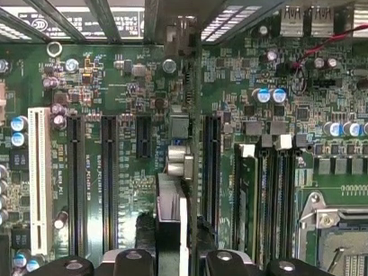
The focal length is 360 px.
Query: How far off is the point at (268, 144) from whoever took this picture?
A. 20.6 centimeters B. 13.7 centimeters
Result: A. 20.6 centimeters
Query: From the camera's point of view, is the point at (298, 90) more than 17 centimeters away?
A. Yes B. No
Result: A. Yes
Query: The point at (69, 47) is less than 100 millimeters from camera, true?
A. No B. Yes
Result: A. No
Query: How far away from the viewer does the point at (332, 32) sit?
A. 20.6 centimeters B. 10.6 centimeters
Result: A. 20.6 centimeters
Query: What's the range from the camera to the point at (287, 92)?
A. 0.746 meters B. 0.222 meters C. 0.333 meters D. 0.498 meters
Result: B. 0.222 meters
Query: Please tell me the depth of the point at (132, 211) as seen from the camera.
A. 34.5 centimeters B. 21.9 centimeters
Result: B. 21.9 centimeters
